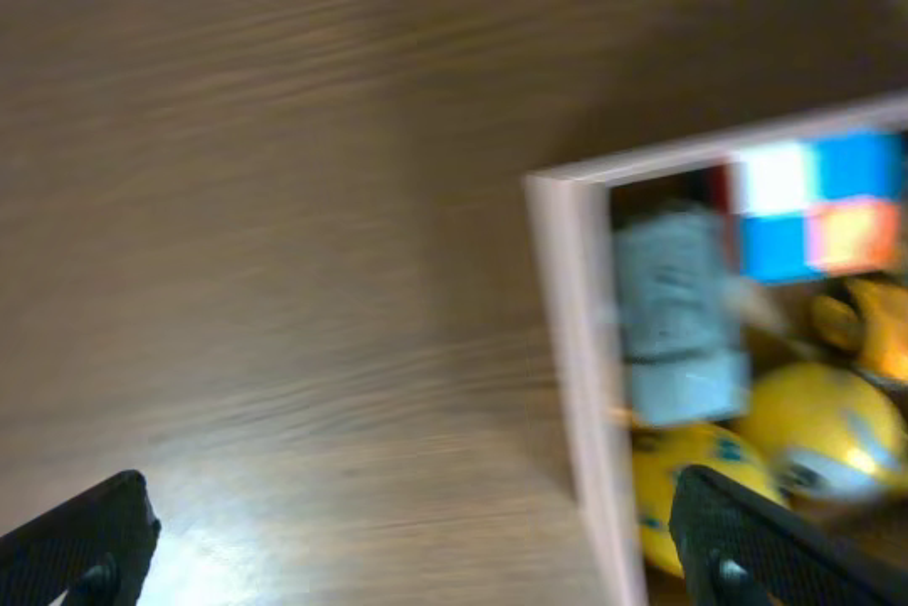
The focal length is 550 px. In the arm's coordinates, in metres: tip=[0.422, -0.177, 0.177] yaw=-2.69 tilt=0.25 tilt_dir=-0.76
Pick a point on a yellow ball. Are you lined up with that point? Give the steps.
Yellow ball: at (823, 426)
Where the gripper would land: (451, 293)
Gap right in the image ~ 0.155 m
Gap up in the image ~ -0.042 m
Image right, in the arm's axes = (cos(yaw), sin(yaw)) = (cos(-2.69), sin(-2.69)) = (-0.900, -0.436)
Image up, in the arm's axes = (-sin(yaw), cos(yaw)) = (0.436, -0.900)
Move = gap right * image right + gap up * image up = 0.155 * (-0.900, -0.436) + (-0.042) * (0.436, -0.900) = (-0.158, -0.030) m
Goal = tip + move = (0.422, -0.177) + (-0.158, -0.030) = (0.264, -0.207) m
Length of the move = sqrt((-0.158)**2 + (-0.030)**2) = 0.161 m
Lined up (within 0.02 m)? 0.161 >= 0.02, so no
